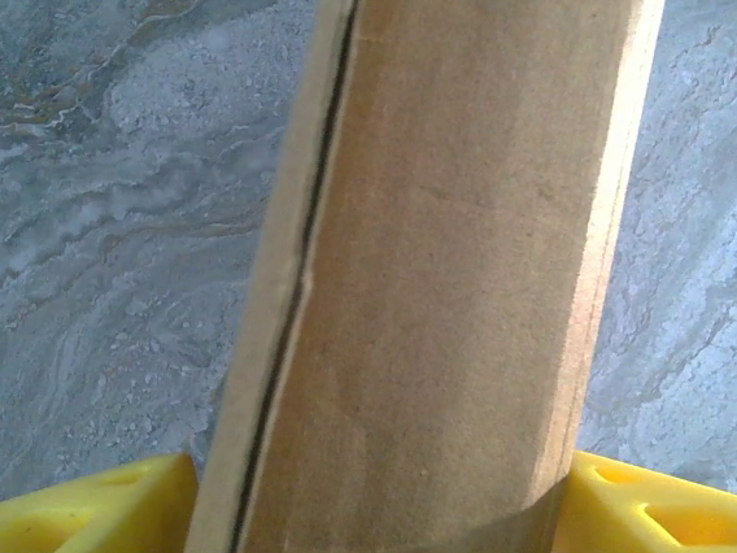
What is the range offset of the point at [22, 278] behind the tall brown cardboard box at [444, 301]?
17.0cm.

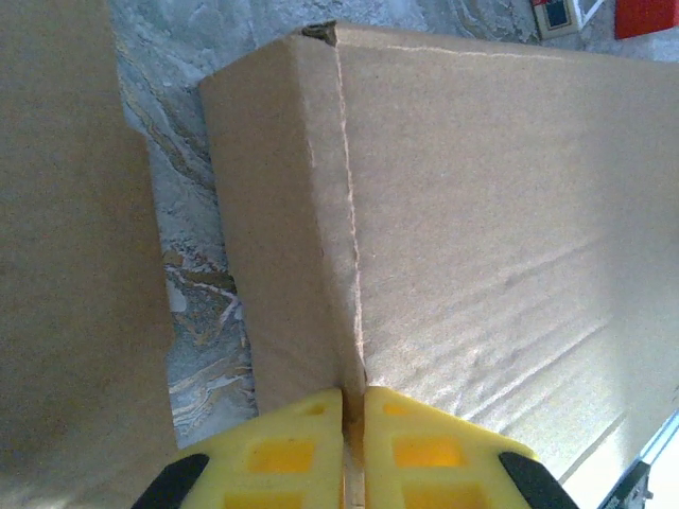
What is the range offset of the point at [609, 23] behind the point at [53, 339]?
14.7cm.

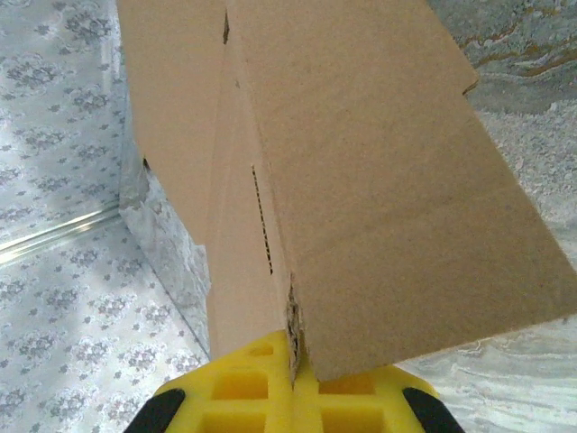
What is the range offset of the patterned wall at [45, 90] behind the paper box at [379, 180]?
35.7cm.

